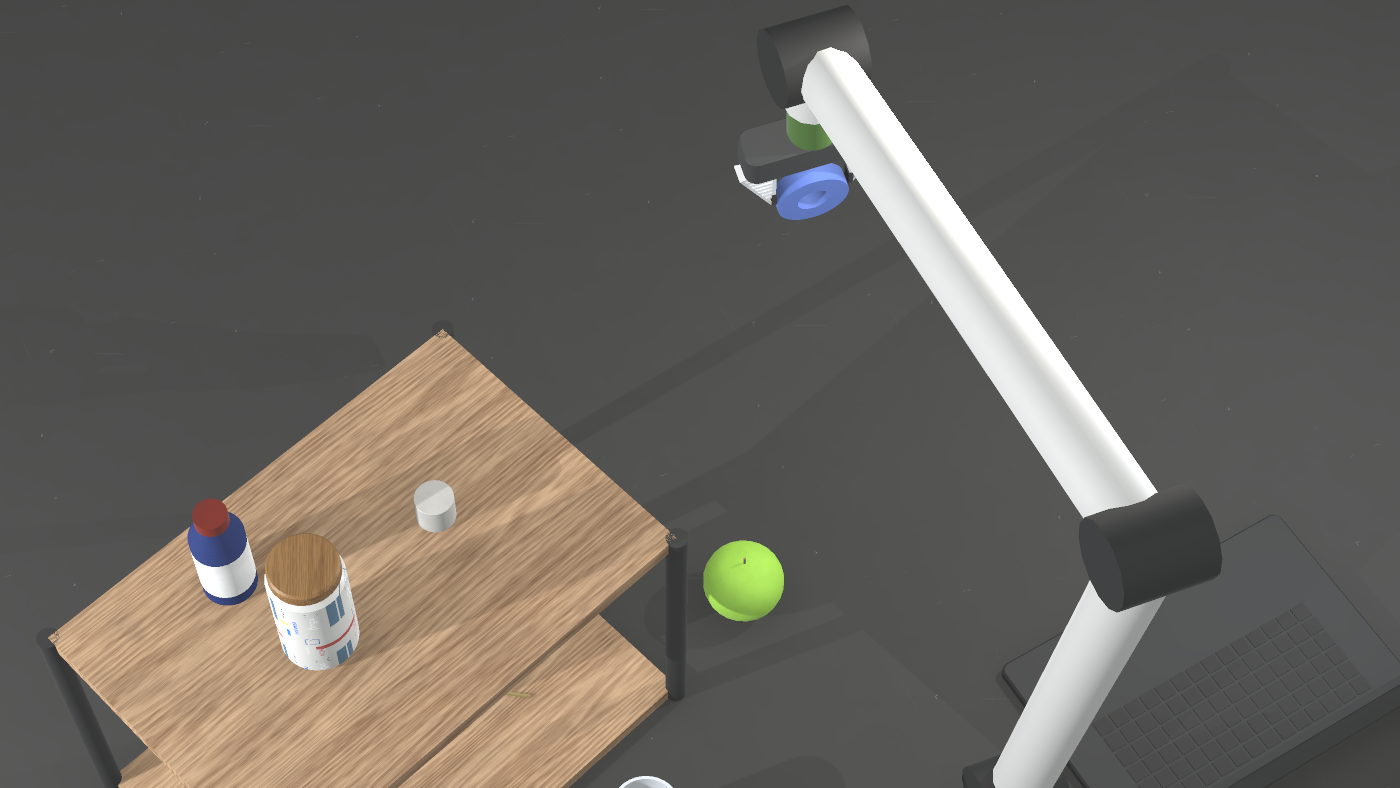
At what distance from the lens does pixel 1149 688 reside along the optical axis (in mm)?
2558

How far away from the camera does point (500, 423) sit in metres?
2.354

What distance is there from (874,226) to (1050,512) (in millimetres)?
404

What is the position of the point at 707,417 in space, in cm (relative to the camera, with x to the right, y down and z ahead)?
(0.8, 2.5, 273.4)

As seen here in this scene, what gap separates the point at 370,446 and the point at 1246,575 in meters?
0.918

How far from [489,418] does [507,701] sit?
33.5 cm

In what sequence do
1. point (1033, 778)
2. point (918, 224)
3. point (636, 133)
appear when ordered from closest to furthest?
point (918, 224) → point (1033, 778) → point (636, 133)

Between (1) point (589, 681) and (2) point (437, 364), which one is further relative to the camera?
(1) point (589, 681)

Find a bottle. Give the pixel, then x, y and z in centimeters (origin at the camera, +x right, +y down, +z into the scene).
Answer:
(221, 554), at (-40.6, 13.6, 217.9)

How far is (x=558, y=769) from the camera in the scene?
2.500 meters

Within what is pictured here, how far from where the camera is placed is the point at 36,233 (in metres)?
2.851

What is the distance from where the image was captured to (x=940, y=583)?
103.60 inches

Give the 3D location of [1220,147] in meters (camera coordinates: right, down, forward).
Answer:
(0.596, -0.282, 2.935)

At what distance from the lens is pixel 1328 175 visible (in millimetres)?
2915

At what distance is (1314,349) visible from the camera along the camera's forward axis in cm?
278.9

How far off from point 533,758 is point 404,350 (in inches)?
20.06

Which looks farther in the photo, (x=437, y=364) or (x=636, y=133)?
(x=636, y=133)

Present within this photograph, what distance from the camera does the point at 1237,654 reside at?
2.579 meters
